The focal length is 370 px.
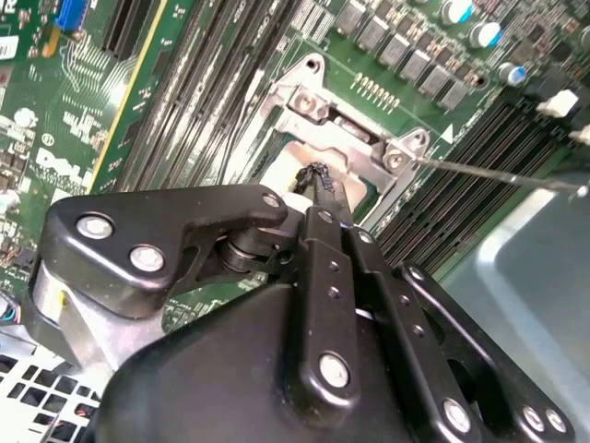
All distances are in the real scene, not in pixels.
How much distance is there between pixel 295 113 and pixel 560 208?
127mm

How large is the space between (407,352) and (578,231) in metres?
0.122

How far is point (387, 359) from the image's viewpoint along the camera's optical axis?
0.084 meters

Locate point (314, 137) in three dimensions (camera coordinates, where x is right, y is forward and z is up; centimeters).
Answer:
(0.9, 15.4, 3.4)

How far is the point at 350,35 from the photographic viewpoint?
0.138 m

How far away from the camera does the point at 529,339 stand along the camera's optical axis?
145 mm

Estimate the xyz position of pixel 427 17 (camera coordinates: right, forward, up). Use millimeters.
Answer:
(51, 138, 77)

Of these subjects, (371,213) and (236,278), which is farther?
(371,213)

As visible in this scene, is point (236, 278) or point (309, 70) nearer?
point (236, 278)

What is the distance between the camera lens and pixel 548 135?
157 millimetres

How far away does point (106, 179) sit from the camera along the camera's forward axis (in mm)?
149

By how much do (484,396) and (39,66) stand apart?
0.194 metres

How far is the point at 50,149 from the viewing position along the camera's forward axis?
0.538ft

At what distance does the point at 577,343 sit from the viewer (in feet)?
0.430

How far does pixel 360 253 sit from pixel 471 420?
59 millimetres

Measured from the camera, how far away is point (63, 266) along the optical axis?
0.224 feet

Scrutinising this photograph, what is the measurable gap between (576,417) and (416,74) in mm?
132

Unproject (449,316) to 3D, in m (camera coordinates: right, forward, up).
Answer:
(0.047, 0.110, -0.030)

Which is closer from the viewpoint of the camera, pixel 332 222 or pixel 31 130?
pixel 332 222

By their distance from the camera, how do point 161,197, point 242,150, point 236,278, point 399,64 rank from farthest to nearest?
point 242,150, point 399,64, point 236,278, point 161,197

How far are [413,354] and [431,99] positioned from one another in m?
0.113

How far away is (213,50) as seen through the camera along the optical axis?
0.142 m

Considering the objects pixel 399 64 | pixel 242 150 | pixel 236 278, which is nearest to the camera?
pixel 236 278
